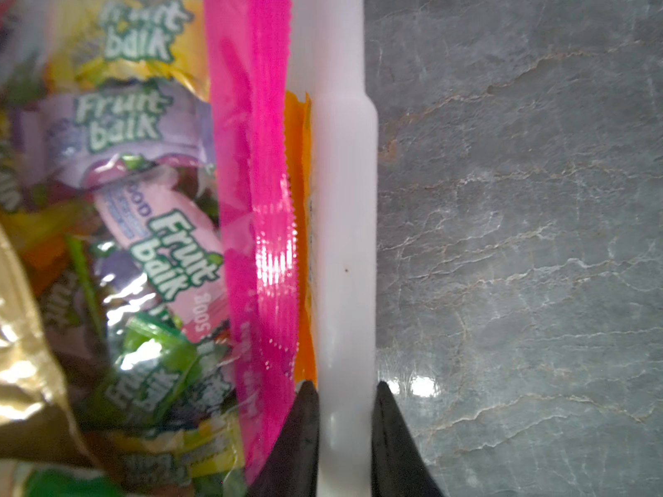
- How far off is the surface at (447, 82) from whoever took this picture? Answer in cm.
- 16.3 cm
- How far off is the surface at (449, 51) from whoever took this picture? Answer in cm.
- 16.1 cm
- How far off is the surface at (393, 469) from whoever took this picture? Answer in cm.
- 6.4 cm
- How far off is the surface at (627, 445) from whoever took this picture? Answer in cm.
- 17.3 cm
